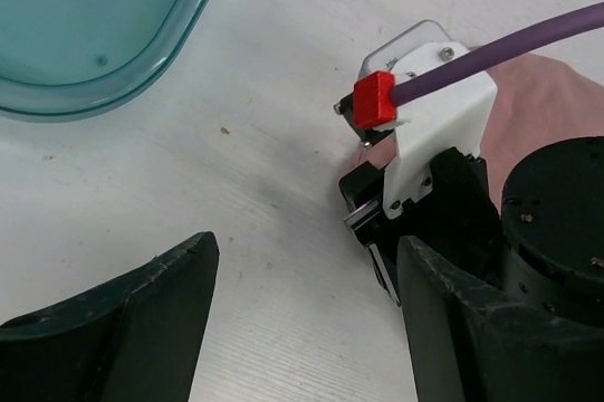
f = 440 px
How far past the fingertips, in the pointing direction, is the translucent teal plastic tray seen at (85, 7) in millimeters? 213
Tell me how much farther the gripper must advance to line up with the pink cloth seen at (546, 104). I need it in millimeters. 235
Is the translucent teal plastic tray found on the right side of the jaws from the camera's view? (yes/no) No
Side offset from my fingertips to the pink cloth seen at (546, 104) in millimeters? 209 right
